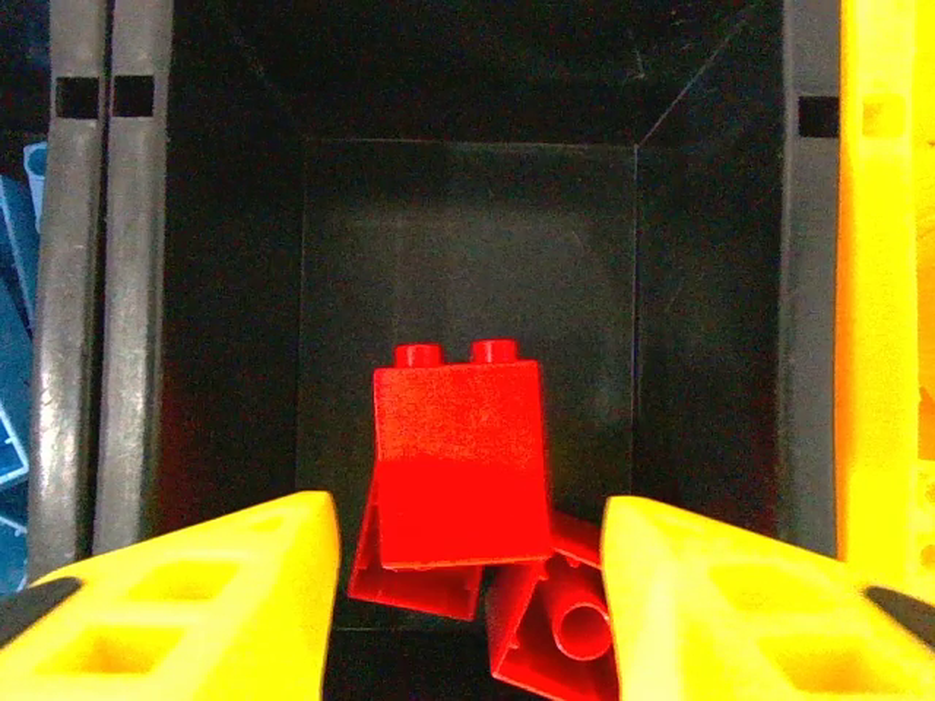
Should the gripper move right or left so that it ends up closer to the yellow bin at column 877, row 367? right
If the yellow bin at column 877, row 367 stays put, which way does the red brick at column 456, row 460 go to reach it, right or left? right
